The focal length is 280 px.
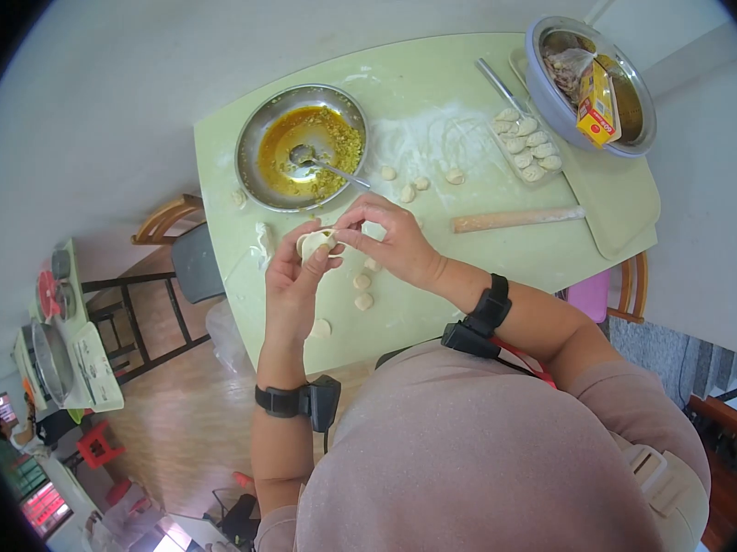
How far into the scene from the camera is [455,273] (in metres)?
0.301

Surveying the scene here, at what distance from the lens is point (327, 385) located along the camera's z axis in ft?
1.002

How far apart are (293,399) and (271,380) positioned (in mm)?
33

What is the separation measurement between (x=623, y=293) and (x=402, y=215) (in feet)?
3.576

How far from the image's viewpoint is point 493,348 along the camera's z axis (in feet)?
1.015

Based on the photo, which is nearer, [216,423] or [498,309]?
[498,309]

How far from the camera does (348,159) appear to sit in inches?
17.93

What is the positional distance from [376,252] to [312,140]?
309 mm

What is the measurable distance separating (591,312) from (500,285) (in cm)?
91.9

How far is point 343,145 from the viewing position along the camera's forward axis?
46.8 cm

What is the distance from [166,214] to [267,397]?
841 millimetres

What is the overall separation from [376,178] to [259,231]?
0.225 metres

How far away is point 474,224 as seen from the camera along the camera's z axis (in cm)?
44.3

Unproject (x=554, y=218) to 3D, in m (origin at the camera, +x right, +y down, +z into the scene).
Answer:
(0.339, -0.108, 0.432)

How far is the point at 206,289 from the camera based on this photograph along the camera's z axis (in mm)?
969

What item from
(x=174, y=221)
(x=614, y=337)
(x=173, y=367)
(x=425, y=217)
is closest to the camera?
(x=425, y=217)

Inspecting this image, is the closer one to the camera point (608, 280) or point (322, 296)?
point (322, 296)

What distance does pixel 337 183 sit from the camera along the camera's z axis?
1.458ft

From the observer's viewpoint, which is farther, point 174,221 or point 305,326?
point 174,221

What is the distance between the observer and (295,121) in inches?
18.67

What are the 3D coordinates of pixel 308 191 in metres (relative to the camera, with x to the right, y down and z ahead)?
(-0.108, -0.151, 0.483)

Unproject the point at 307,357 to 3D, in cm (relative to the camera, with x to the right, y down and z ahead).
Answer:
(-11.4, 15.2, 50.7)

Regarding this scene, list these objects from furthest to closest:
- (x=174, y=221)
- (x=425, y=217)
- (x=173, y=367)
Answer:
1. (x=173, y=367)
2. (x=174, y=221)
3. (x=425, y=217)
